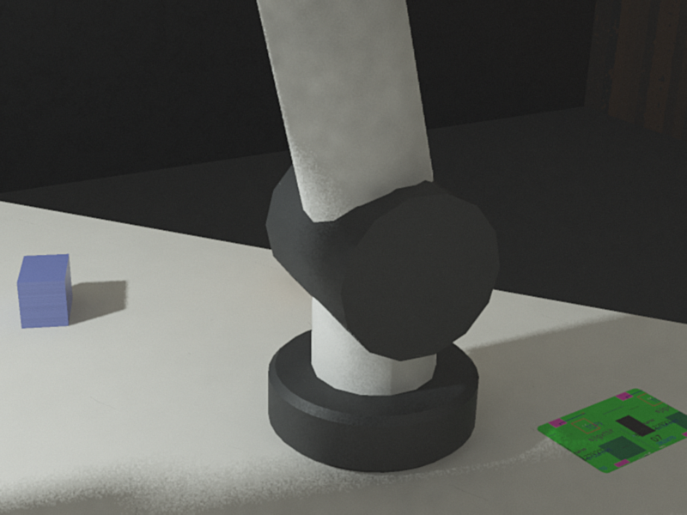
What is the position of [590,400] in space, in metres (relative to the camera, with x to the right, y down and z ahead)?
(0.149, 0.086, 0.646)

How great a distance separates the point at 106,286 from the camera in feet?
2.559

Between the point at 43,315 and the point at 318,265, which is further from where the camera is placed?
the point at 43,315

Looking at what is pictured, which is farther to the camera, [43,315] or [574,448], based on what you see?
[43,315]

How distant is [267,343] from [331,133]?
227 millimetres

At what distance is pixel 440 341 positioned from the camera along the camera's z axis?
55.9 cm

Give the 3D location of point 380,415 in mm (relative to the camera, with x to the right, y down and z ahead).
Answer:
(19, 83, 558)

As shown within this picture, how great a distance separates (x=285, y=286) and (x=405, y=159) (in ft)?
0.915

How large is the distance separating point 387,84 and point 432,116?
343.4 centimetres

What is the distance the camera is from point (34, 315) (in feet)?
2.338

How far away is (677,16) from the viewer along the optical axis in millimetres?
3777

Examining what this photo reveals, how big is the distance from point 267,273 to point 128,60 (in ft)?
8.451

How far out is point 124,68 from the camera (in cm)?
324.3

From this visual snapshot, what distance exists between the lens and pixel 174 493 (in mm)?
550

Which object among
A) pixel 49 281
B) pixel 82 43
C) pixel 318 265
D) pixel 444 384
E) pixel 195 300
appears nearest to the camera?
pixel 318 265

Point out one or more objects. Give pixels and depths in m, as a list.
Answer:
- block [45, 291]: 0.707 m

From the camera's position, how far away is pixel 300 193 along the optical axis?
55.8 cm

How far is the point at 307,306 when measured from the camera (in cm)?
75.6
